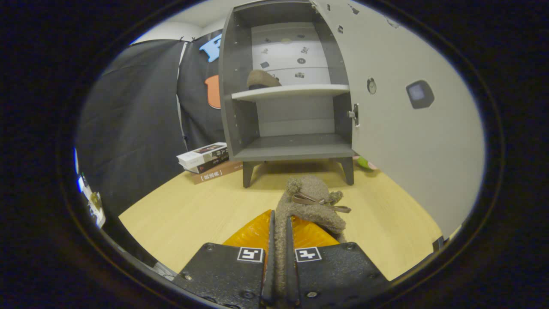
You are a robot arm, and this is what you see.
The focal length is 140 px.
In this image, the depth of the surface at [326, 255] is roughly 0.05 m.
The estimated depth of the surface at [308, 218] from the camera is 0.12 m.
